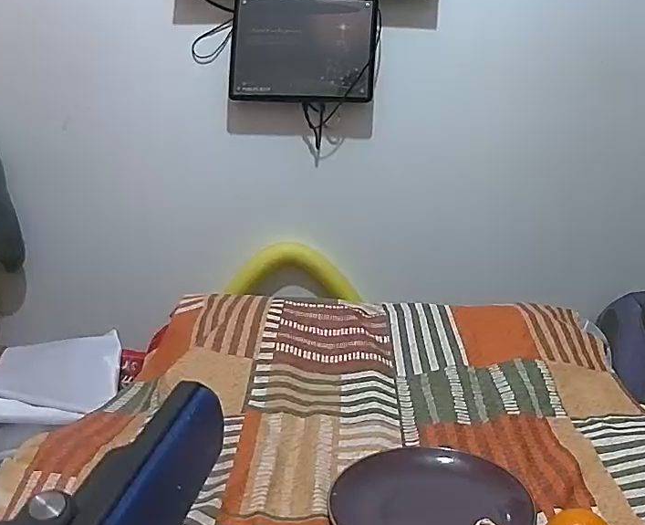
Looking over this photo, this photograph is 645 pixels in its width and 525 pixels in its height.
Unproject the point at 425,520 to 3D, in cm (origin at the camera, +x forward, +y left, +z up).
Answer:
(48.0, -8.5, -24.2)

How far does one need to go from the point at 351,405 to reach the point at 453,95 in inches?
43.43

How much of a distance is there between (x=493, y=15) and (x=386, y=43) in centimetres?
32.6

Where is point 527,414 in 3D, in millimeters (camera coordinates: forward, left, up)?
(652, -249, -195)

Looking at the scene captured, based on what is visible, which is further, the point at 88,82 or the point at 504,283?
the point at 504,283

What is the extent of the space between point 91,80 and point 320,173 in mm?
747

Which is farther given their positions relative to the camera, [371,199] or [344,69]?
[371,199]

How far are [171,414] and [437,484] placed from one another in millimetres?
483

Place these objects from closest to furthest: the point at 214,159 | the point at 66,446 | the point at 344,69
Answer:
1. the point at 66,446
2. the point at 344,69
3. the point at 214,159

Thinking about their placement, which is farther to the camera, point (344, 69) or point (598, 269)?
point (598, 269)

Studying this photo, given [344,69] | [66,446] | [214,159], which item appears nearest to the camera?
[66,446]

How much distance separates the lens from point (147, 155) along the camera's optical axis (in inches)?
61.52

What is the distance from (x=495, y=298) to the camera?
5.517 feet

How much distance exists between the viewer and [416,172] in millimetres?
1579

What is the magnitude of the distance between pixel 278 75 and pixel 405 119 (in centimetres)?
38.2

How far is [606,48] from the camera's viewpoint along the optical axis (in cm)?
147.2

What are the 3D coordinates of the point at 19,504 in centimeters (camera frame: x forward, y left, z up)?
(44.5, 30.2, -22.7)

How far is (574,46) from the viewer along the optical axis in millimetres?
1471

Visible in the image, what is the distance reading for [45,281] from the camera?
1.66 metres

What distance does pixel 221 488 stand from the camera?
1.705 ft

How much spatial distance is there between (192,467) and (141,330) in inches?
66.57

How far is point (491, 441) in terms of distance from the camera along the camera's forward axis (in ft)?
2.00

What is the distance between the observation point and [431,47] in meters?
1.48
